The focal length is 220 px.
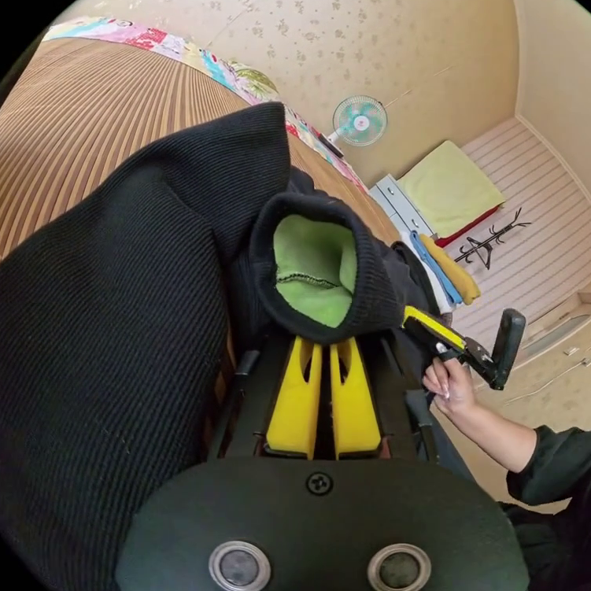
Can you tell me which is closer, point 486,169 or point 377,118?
point 377,118

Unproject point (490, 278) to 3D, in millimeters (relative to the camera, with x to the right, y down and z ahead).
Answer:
(2076, -230, 1779)

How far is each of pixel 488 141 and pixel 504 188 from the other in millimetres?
675

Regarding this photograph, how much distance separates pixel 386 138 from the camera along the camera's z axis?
167.1 cm

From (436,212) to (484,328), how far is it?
1.39m

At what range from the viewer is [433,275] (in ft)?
2.33

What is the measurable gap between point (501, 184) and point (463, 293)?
229.7 cm

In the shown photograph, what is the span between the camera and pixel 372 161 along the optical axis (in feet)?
6.33

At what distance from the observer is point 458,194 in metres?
1.75

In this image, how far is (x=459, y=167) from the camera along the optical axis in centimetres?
169.2

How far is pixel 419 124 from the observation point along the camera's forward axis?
154.2 centimetres

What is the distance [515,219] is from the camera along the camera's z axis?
1.52m

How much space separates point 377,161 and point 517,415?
95.18 inches

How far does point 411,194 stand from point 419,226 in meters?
0.43

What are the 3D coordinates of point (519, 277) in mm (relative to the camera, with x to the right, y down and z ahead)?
(2337, -248, 1549)

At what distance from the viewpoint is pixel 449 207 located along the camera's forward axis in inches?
72.08

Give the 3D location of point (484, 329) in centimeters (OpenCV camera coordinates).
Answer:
(206.7, 34.7, 184.1)

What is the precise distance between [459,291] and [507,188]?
2.29 metres

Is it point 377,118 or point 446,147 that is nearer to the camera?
point 377,118

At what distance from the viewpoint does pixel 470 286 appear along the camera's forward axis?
0.67 m
